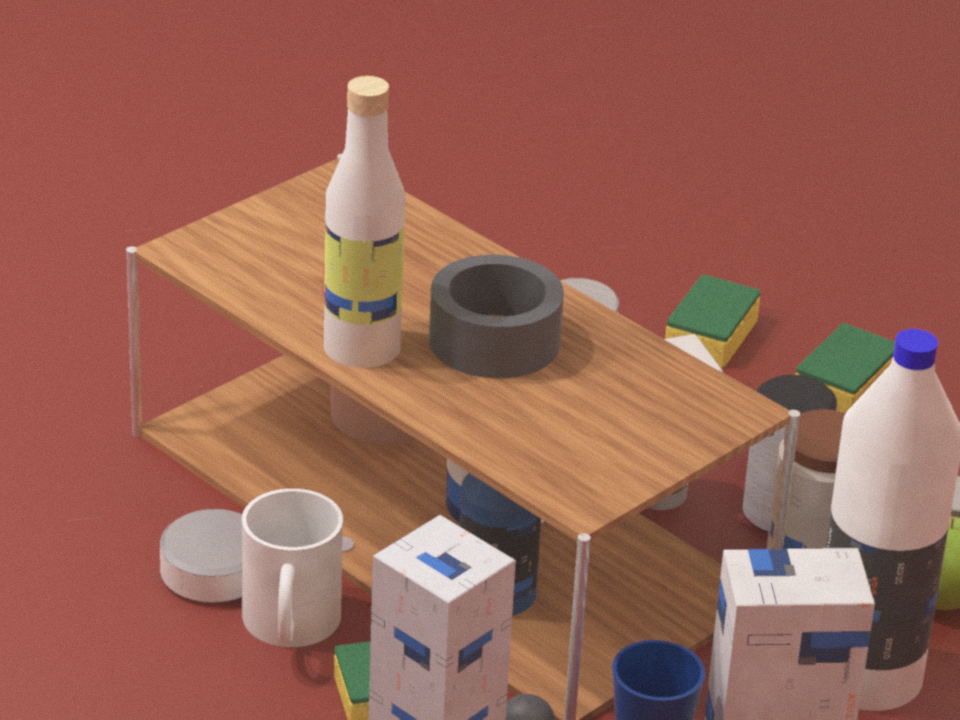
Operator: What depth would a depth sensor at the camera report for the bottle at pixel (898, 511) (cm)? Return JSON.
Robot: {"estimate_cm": 210}
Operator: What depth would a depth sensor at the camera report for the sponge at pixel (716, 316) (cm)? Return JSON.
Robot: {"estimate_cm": 259}
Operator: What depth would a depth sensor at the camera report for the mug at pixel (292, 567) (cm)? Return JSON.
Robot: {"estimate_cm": 219}
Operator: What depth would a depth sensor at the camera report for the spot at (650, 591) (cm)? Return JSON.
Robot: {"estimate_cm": 230}
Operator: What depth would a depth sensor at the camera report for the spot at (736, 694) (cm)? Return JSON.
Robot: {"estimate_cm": 209}
